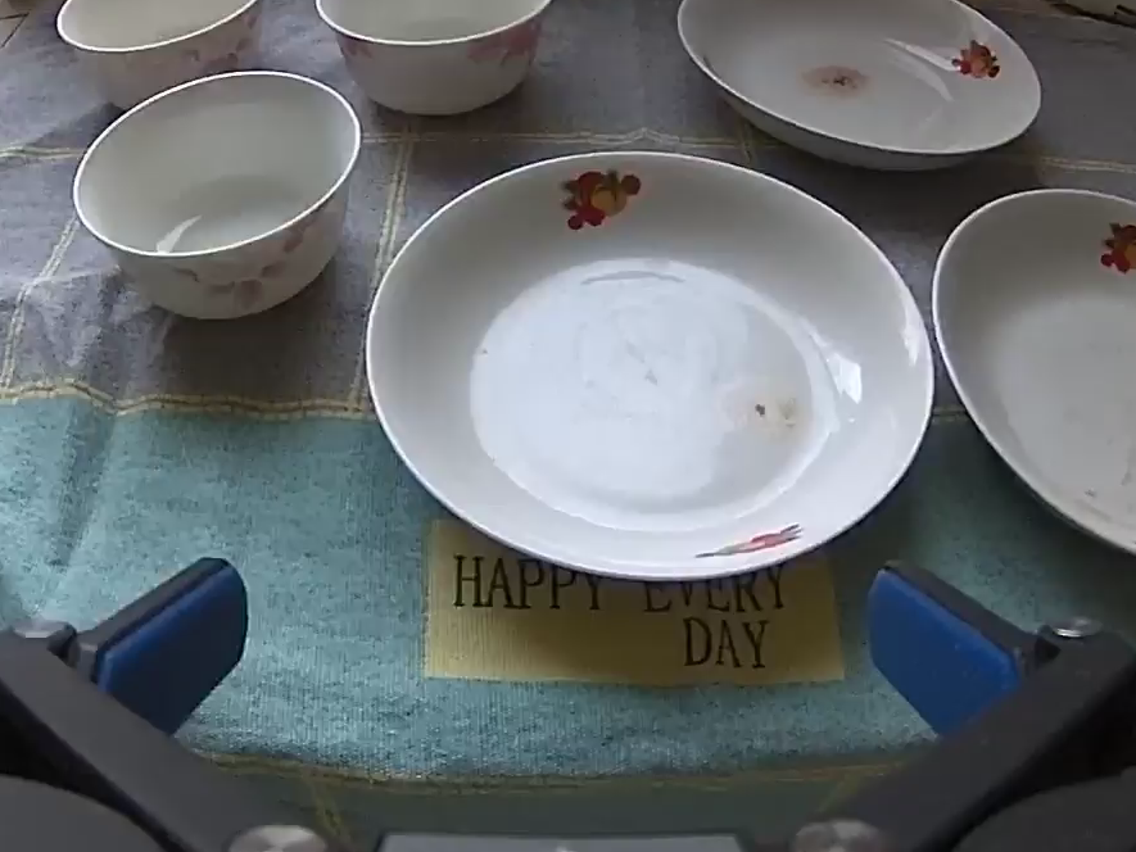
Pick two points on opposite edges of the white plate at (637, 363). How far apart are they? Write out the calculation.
Real size: about 17.9 cm
Edges: (367, 335), (931, 395)
Size in the image = sqrt((931 - 367)^2 + (395 - 335)^2) = 567 px
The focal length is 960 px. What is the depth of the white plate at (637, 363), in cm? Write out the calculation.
Distance = focal length * real size / size in the image = 960 * 17.9 / 567 = 30.3 cm
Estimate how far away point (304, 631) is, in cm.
26.2
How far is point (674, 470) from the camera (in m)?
0.30
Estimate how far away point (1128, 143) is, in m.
0.44
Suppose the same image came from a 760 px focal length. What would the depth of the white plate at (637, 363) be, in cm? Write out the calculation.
Distance = focal length * real size / size in the image = 760 * 17.9 / 567 = 24.0 cm
